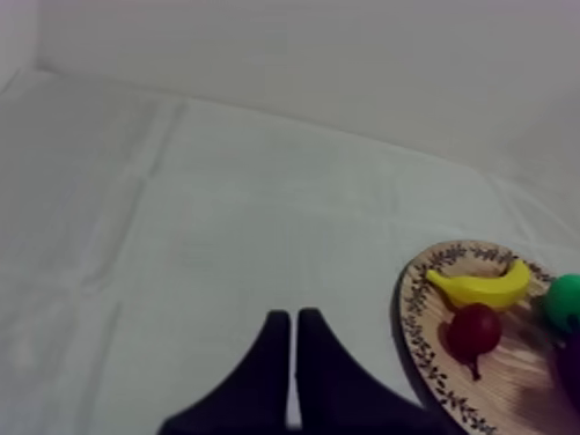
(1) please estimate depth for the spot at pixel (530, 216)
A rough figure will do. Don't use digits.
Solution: Sixty-seven centimetres
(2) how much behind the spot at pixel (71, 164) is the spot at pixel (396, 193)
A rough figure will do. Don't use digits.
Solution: Thirteen centimetres
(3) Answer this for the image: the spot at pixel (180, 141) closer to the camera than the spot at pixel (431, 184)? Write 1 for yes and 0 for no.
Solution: 1
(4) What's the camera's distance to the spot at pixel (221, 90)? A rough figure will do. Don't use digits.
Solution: Sixty-six centimetres
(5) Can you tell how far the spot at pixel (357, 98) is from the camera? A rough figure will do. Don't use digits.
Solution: Sixty-eight centimetres
